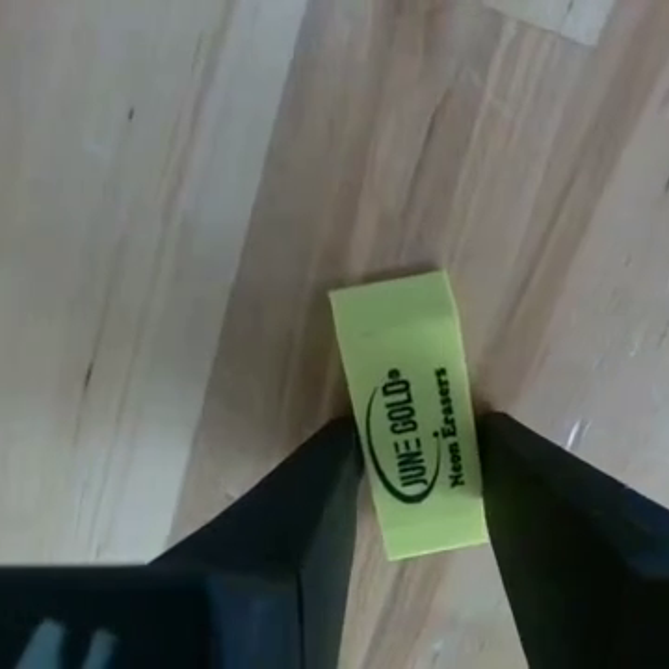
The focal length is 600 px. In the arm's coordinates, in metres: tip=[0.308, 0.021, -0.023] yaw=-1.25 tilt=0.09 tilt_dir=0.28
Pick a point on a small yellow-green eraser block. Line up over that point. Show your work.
Small yellow-green eraser block: at (407, 413)
Spot straight below the gripper: (424, 438)
Gap right in the picture ≈ -0.004 m
Gap up in the picture ≈ 0.013 m
Picture right, in the arm's axes = (cos(yaw), sin(yaw)) = (cos(-1.25), sin(-1.25)) = (0.315, -0.949)
Picture up, in the arm's axes = (-sin(yaw), cos(yaw)) = (0.949, 0.315)
Move = gap right × picture right + gap up × picture up = -0.004 × (0.315, -0.949) + 0.013 × (0.949, 0.315) = (0.011, 0.008) m
Target = tip + move = (0.308, 0.021) + (0.011, 0.008) = (0.319, 0.029) m
Length of the move = √(0.011² + 0.008²) = 0.014 m
Already lined up (within 0.02 m)? 0.014 < 0.02, so yes
